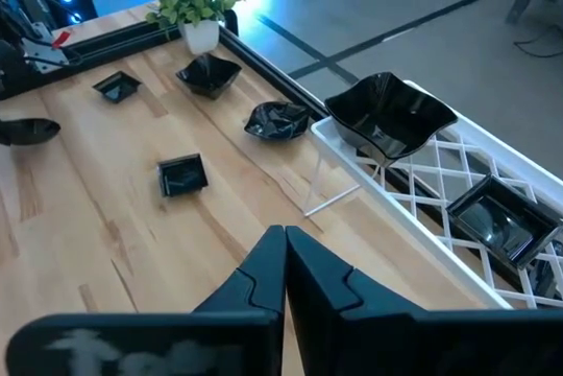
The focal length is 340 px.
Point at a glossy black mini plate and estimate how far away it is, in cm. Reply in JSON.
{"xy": [182, 179], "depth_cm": 46.8}
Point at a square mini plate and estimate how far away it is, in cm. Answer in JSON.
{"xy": [118, 87], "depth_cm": 59.0}
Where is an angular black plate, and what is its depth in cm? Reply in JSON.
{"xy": [493, 213], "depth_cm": 26.9}
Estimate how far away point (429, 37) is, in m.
2.34
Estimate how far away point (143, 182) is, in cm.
47.6
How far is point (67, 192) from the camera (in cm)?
46.6
